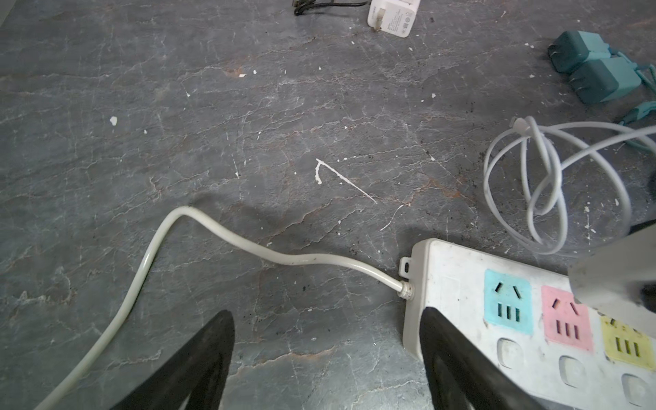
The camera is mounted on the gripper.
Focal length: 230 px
end effector advance needed to reach the pink socket at (568, 319) (cm) ... 4.3
sideways alignment to the pink socket at (568, 319) (cm; positive means right) ... 17.0
